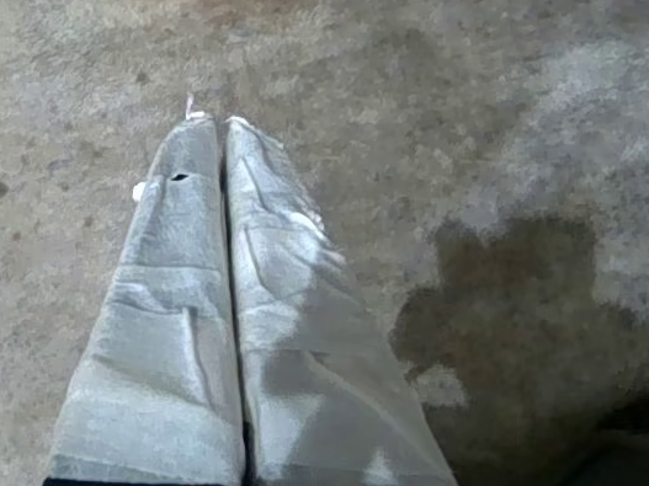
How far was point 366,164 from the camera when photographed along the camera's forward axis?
595 millimetres

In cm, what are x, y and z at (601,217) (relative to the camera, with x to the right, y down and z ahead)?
(19.2, -2.0, 63.1)

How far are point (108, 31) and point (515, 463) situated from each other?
0.429 m

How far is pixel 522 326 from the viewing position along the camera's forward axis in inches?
24.56

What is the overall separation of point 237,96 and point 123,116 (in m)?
0.084

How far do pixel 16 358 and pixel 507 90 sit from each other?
0.407 metres

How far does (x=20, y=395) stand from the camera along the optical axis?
555 millimetres

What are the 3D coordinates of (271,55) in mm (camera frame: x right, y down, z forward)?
(-40, -136, 578)

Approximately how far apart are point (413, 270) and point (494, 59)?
164 millimetres

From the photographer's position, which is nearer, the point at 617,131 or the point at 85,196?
the point at 85,196

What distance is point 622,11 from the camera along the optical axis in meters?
0.626

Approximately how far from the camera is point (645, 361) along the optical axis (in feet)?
2.107

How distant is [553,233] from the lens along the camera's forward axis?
62.4 cm

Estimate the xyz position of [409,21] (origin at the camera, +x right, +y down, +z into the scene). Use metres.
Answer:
(0.058, -0.162, 0.596)

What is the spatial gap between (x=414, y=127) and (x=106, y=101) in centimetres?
22.4

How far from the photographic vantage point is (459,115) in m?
0.607

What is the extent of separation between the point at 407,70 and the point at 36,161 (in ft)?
0.911

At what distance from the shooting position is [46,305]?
0.555 m

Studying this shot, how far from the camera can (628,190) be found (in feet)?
2.079
